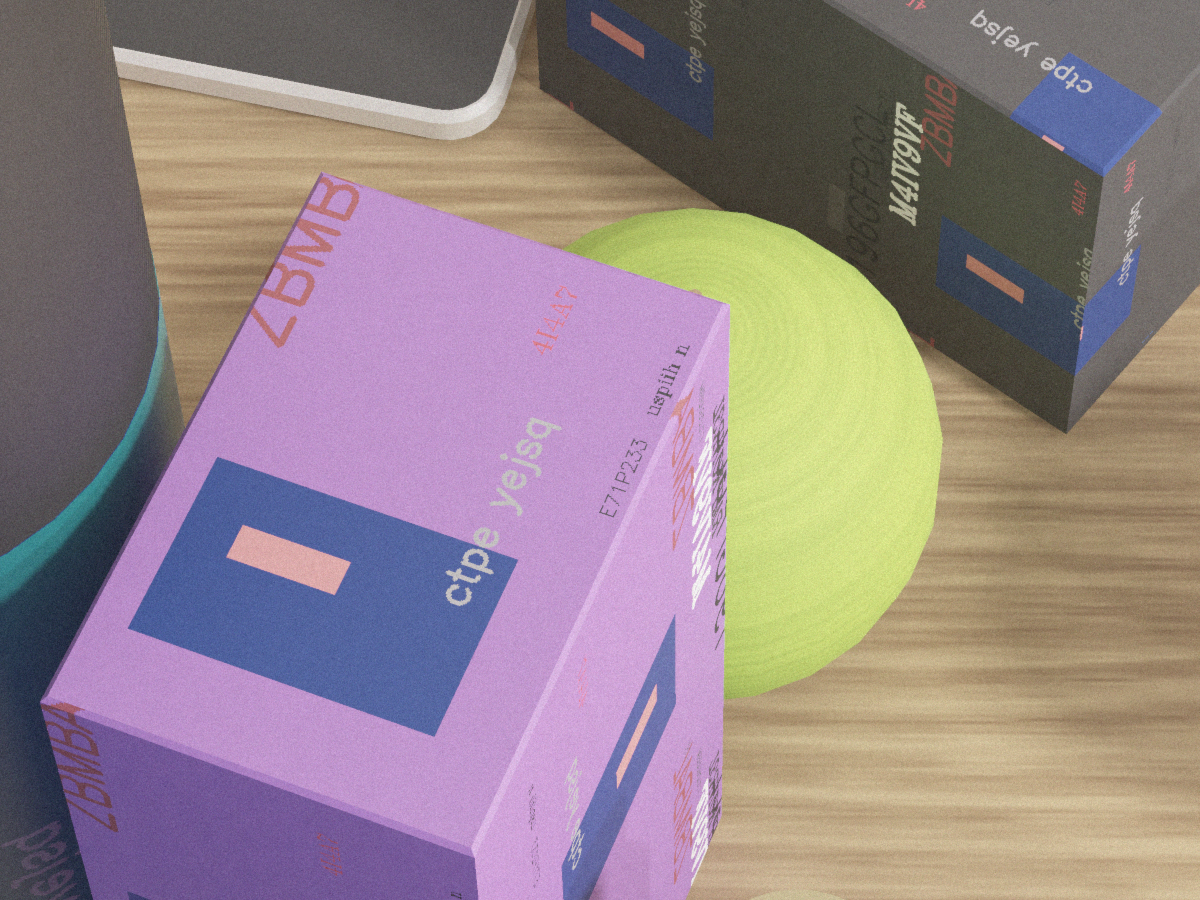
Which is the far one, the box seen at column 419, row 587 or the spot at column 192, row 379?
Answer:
The spot at column 192, row 379
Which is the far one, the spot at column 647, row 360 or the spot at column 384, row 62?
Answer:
The spot at column 384, row 62
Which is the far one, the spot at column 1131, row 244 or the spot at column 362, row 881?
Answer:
The spot at column 1131, row 244
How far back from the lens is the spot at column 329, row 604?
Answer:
56.0 cm
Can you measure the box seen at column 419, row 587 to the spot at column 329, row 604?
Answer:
1.2 cm
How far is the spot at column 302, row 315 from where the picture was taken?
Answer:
58.3 cm
